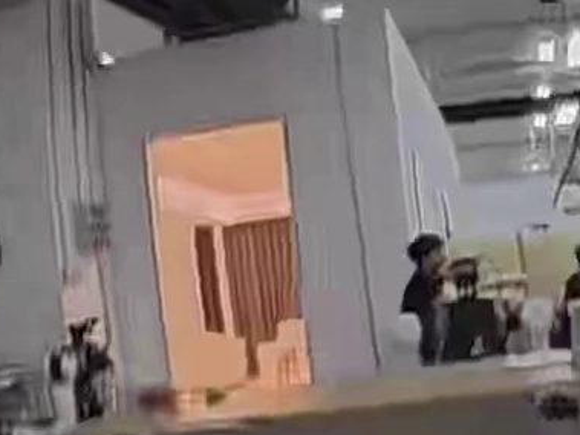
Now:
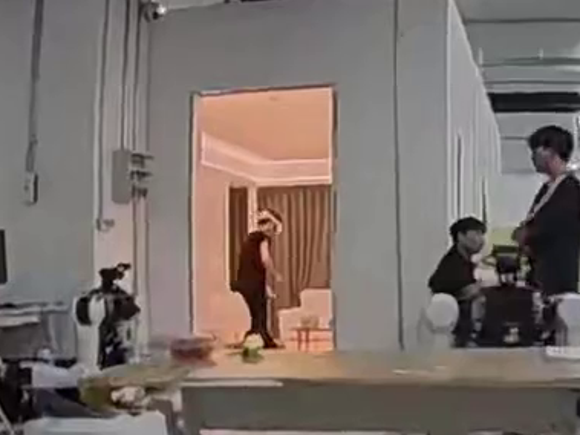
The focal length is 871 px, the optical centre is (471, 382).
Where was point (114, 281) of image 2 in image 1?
[83, 336]
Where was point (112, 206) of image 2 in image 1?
[77, 260]
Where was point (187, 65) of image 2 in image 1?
[136, 112]
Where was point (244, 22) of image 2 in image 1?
[187, 63]
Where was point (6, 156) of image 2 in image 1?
out of view
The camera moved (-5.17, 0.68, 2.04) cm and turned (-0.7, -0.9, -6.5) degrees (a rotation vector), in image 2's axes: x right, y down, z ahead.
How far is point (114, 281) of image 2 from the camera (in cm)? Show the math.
Same point in image 1: (83, 336)
Lens distortion: too large to triangulate
Depth ≈ 366.2 cm
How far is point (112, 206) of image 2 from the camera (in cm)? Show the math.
Same point in image 1: (77, 260)
Lens distortion: too large to triangulate
Depth ≈ 584.3 cm
